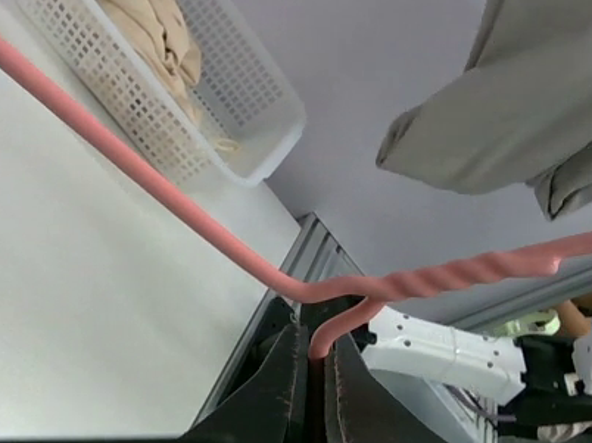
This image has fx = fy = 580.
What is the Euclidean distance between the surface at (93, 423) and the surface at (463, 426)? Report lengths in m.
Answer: Close to 0.579 m.
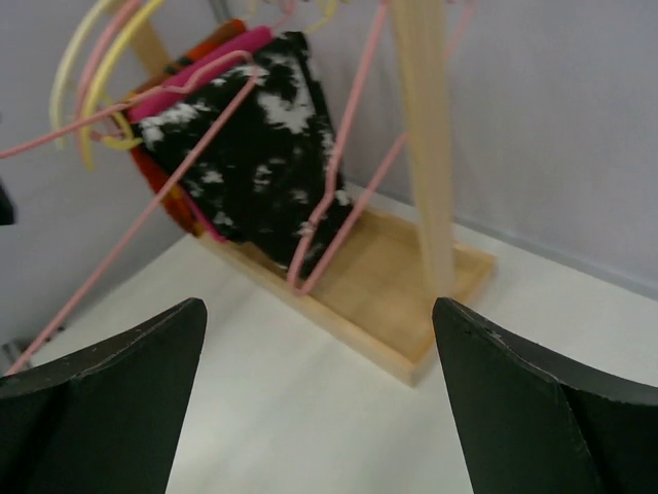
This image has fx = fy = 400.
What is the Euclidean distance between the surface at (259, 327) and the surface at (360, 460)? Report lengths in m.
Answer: Close to 0.276 m.
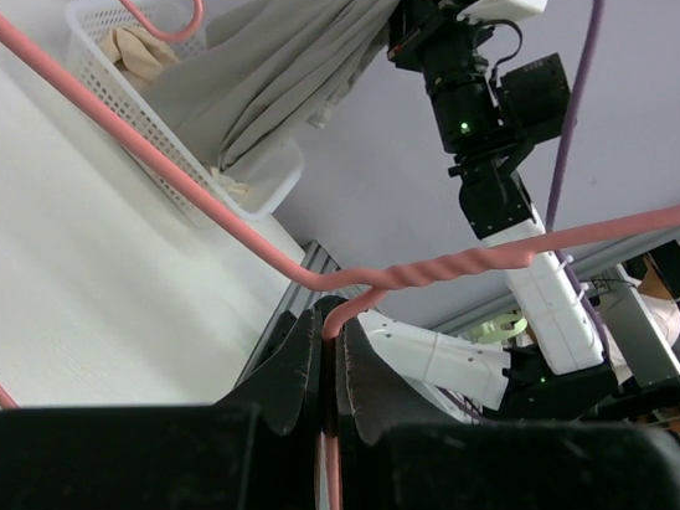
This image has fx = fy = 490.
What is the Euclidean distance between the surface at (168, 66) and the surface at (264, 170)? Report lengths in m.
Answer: Close to 0.220 m.
